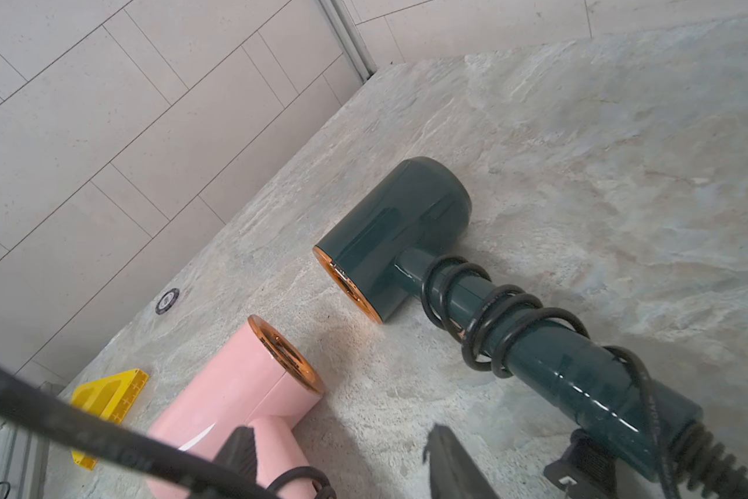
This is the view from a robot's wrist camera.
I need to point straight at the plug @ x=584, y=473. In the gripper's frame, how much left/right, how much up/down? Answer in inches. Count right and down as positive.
(+4.1, +3.1)

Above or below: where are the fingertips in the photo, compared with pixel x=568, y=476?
above

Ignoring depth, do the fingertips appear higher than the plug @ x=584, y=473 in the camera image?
yes

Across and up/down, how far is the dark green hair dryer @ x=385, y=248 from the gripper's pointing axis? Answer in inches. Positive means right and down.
(+1.2, +2.2)

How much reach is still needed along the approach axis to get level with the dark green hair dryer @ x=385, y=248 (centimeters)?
18.2

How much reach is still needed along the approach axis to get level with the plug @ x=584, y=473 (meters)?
0.043

